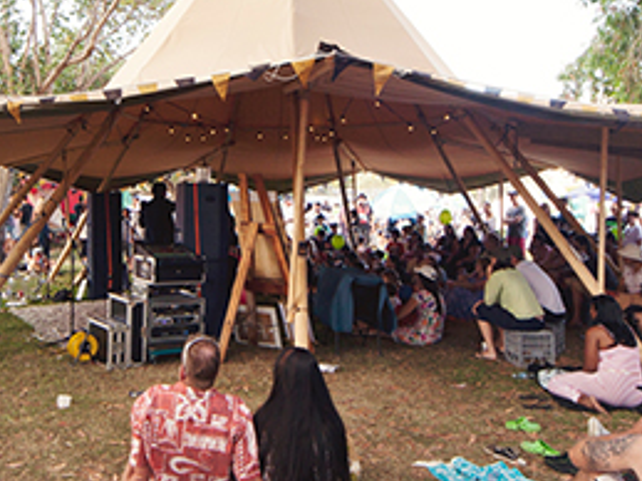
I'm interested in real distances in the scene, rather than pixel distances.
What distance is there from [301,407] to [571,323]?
7257 millimetres

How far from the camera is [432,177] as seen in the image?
13530 mm

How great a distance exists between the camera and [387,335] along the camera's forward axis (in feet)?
29.2

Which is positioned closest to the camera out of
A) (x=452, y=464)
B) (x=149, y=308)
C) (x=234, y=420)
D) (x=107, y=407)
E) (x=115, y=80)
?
(x=234, y=420)

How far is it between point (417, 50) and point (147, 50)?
3190 mm

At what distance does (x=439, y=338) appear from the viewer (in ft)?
28.6

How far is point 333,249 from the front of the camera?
462 inches

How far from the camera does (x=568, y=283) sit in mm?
9696

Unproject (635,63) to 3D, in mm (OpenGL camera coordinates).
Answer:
(4519, 2576, -10538)

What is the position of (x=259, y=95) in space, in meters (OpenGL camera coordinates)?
(-0.75, 1.77, -8.85)

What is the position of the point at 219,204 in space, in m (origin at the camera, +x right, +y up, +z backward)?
(-1.11, 0.43, -8.17)

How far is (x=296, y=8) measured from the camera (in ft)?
25.2

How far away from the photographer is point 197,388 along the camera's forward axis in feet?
10.9

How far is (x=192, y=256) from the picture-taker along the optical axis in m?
7.31

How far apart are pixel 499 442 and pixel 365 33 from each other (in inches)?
191

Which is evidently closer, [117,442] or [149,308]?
[117,442]

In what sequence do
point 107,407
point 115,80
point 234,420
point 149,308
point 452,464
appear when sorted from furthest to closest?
point 115,80 > point 149,308 > point 107,407 > point 452,464 > point 234,420

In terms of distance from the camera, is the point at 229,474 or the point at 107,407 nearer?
the point at 229,474

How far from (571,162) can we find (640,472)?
7.21 metres

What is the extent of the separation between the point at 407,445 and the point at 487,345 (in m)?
3.01

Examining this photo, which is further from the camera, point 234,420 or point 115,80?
point 115,80

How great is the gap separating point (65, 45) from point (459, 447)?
15637 mm

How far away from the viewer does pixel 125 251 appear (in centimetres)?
1025
